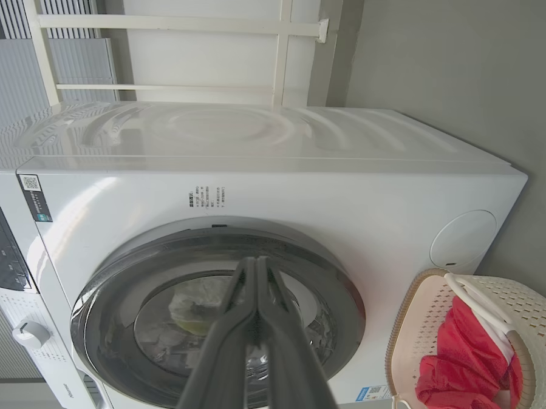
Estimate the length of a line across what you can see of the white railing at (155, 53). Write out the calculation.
Real span ≈ 72.7 cm
Edge pixels: (36, 53), (286, 53)
Span in the image = 286 − 36 = 250 px
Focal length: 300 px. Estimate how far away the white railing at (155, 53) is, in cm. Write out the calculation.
Depth = focal length × real span / span in the image = 300 × 72.7 / 250 = 87.2 cm
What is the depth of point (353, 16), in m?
0.81
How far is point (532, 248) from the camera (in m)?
0.39
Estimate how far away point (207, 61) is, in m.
0.95
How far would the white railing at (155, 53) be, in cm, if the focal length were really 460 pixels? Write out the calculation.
Depth = focal length × real span / span in the image = 460 × 72.7 / 250 = 133.8 cm
